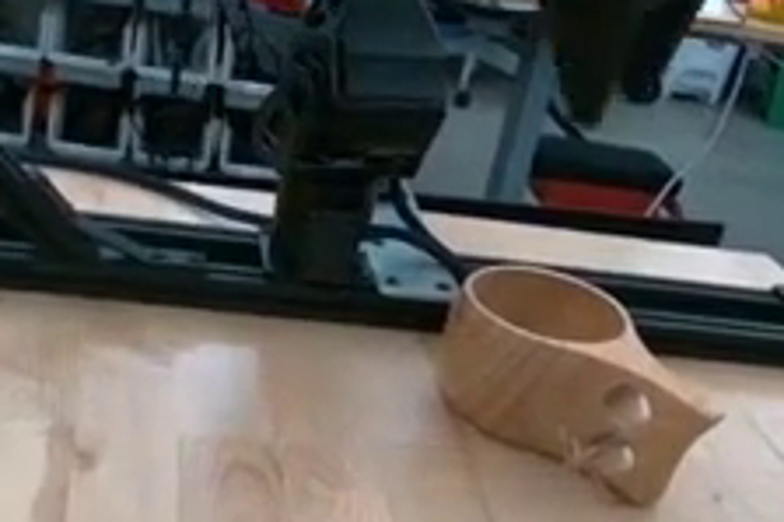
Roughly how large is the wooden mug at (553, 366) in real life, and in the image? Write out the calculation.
True size ≈ 13.0 cm
Endpoints: (452, 316), (696, 438)
Size in pixels = √((696 - 452)² + (438 - 316)²) = 273 px
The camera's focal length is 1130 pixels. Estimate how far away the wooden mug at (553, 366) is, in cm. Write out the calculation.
Distance = focal length · true size / size in pixels = 1130 · 13.0 / 273 = 53.8 cm
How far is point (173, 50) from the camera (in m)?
2.187
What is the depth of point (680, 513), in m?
0.544
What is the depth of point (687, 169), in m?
3.859
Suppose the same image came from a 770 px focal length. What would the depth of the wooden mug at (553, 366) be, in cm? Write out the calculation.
Distance = focal length · true size / size in pixels = 770 · 13.0 / 273 = 36.7 cm
